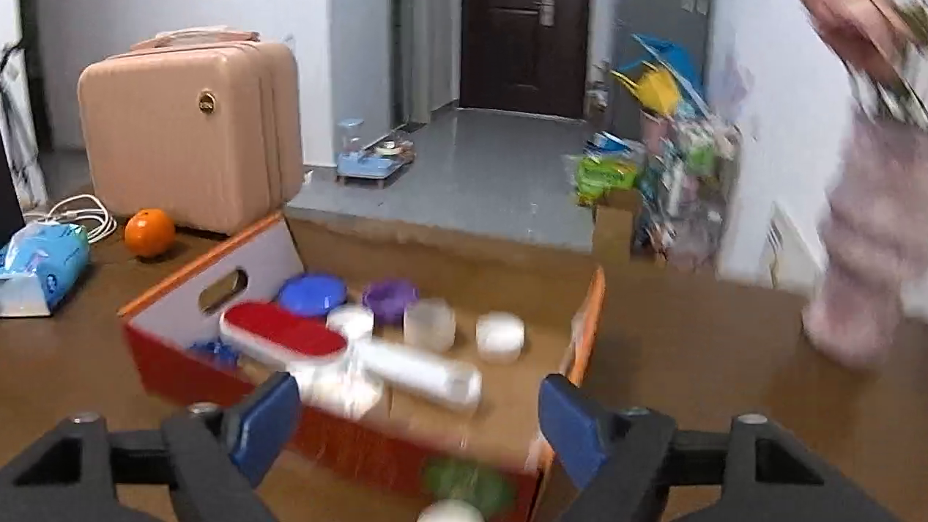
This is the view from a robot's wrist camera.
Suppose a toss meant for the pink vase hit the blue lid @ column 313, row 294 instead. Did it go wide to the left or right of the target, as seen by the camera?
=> Left
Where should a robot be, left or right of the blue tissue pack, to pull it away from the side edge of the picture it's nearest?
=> Right
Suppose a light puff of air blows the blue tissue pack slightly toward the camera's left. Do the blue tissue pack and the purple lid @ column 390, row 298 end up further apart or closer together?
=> Further apart
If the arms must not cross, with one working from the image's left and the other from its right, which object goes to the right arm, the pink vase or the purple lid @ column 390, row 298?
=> The pink vase
